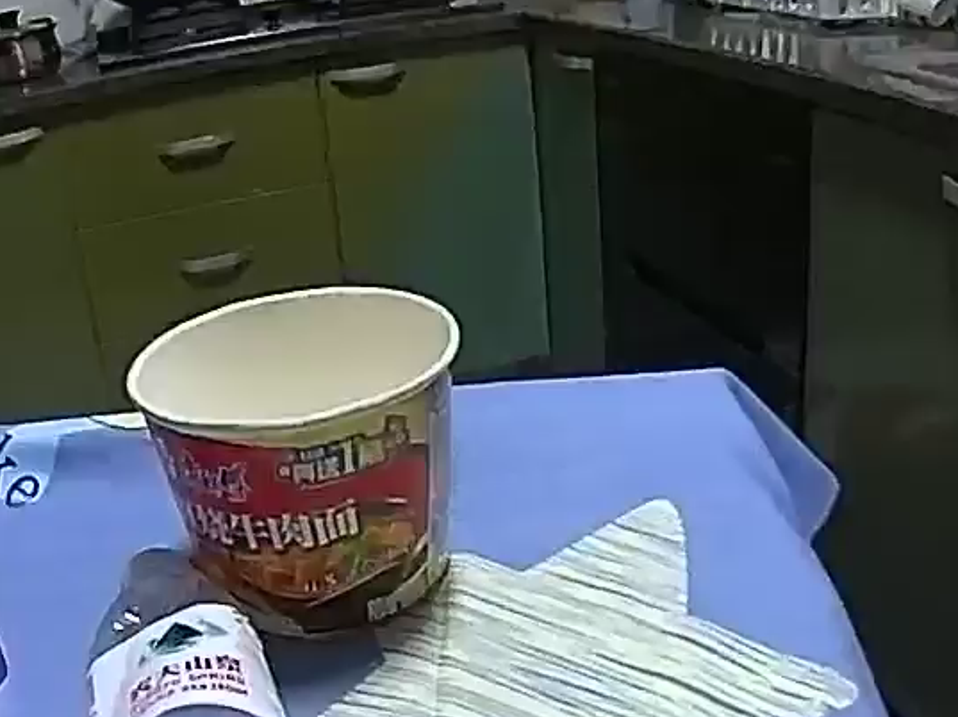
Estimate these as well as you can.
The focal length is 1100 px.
Q1. Would the noodle cup seen at (300, 462) be too wide to fit between fingers spread 6 cm apart?
A1. Yes.

Q2. Which lateral direction should the noodle cup seen at (300, 462) be displaced in so that it is horizontally centred in the frame, the camera remaining stationary?
A2. Right.

